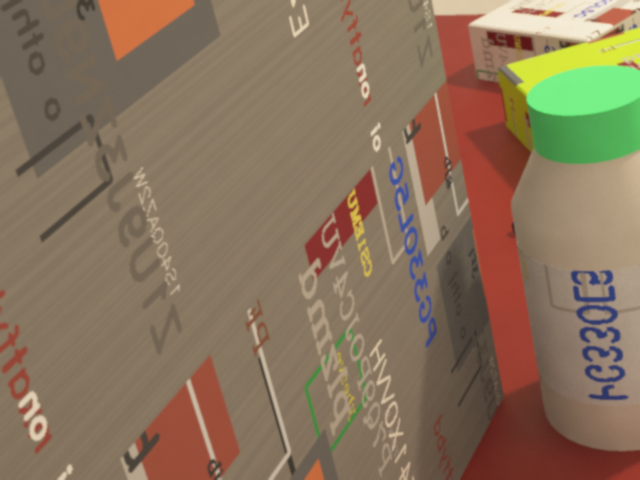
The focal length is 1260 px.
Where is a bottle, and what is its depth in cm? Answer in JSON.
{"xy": [584, 252], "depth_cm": 30.8}
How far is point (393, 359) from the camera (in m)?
0.298
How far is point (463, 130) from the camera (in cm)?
53.9
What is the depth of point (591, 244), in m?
0.306
